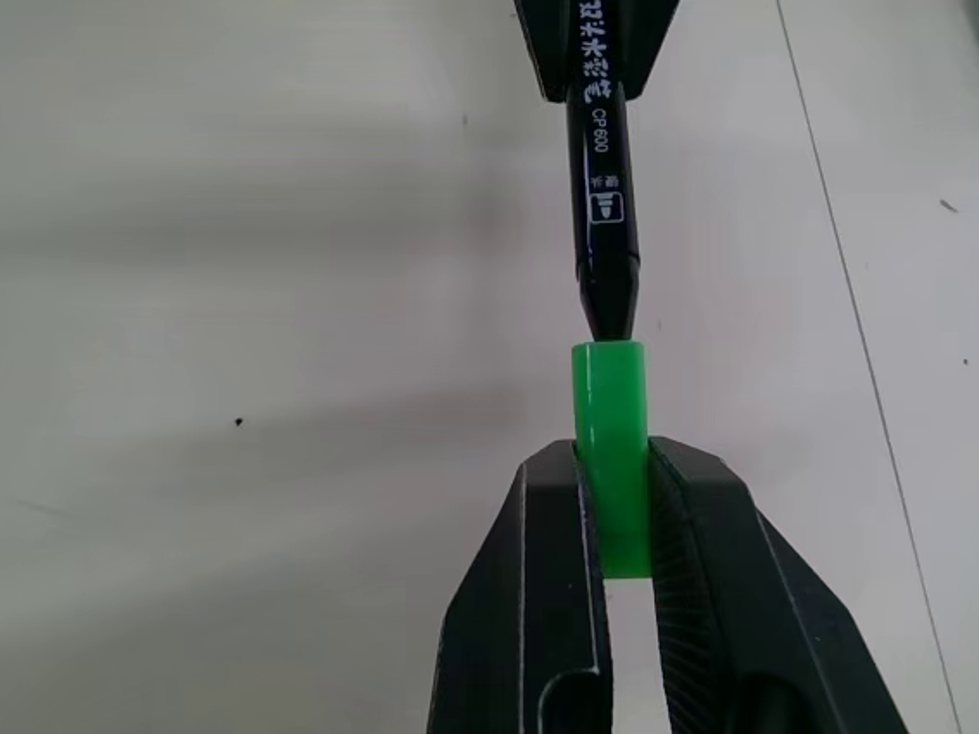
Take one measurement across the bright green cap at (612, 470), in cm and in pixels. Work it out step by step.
Physical size ≈ 3.4 cm
Opposite edges: (607, 342), (617, 577)
Size in pixels = √((617 − 607)² + (577 − 342)²) = 235 px
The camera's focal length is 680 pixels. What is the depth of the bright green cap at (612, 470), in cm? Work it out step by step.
Depth = focal length × physical size ÷ size in pixels = 680 × 3.4 ÷ 235 = 9.8 cm
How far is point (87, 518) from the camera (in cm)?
13.3
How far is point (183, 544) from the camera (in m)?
0.141
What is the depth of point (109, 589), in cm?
13.3
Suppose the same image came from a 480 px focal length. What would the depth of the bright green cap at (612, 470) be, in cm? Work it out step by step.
Depth = focal length × physical size ÷ size in pixels = 480 × 3.4 ÷ 235 = 6.9 cm
